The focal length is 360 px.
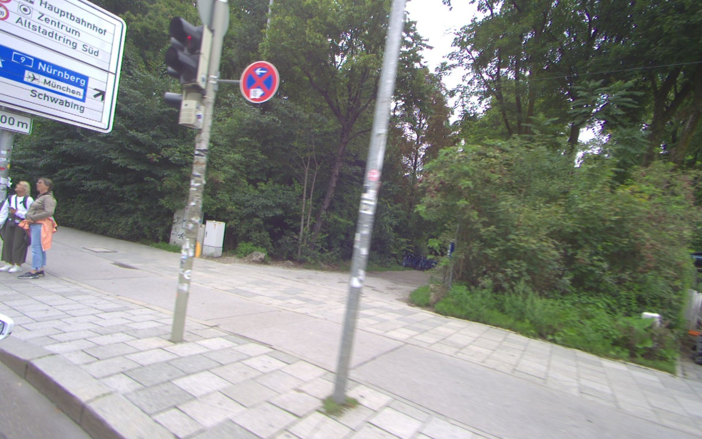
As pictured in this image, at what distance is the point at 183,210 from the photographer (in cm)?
1329

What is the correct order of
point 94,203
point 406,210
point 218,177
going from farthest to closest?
point 406,210
point 94,203
point 218,177

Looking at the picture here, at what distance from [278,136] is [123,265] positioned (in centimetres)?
802

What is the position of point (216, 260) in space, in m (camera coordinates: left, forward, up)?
(4.36, 11.54, -0.96)

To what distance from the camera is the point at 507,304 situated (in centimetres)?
741

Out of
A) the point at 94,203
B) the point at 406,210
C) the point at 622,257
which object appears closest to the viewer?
the point at 622,257

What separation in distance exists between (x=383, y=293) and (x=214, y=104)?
6540mm

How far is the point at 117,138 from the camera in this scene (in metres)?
12.4

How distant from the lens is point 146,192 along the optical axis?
1378 cm

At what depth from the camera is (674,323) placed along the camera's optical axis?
7.47 m

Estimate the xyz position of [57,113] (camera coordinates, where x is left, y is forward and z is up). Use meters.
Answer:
(5.74, 7.02, 2.16)

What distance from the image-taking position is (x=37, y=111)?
268 inches

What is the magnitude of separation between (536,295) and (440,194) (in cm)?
303

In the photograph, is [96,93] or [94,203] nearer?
[96,93]

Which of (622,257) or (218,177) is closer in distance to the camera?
(622,257)

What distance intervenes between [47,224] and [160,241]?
22.1 feet

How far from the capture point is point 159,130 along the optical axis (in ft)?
40.3

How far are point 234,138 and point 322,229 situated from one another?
5525 millimetres

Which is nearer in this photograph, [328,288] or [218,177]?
[328,288]

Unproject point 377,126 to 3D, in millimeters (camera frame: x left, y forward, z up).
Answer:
(-204, 2931, 801)

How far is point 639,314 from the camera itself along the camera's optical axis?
24.2 feet

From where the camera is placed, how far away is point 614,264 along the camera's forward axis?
8252 millimetres

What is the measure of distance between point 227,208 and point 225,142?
2.44 metres
